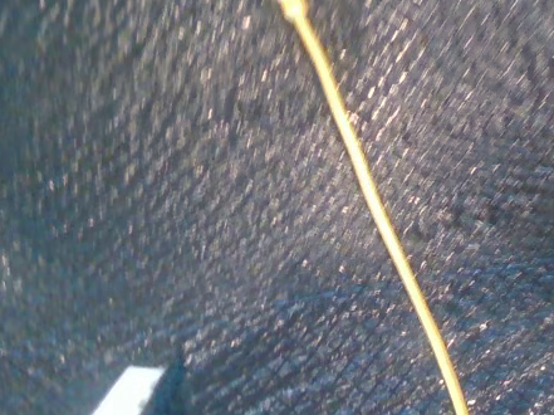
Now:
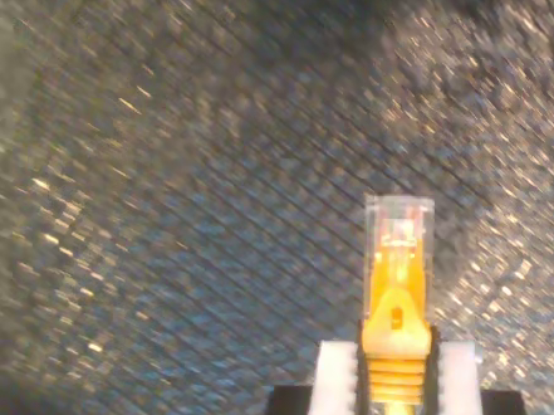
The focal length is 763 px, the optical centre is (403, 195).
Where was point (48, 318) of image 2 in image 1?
out of view
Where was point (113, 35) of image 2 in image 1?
out of view
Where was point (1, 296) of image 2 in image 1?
out of view
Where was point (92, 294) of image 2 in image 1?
out of view
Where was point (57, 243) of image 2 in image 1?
out of view
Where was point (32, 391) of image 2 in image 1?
out of view
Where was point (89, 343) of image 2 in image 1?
out of view
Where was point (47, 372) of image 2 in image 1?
out of view
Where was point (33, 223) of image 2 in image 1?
out of view
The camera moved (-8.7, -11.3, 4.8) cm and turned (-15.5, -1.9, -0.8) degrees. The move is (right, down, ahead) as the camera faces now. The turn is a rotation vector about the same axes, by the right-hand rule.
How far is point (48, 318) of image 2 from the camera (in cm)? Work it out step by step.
Match in image 1: out of view, so can't triangulate
Depth ≈ 36.2 cm
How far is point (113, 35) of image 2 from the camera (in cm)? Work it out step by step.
Match in image 1: out of view, so can't triangulate
Depth ≈ 34.8 cm
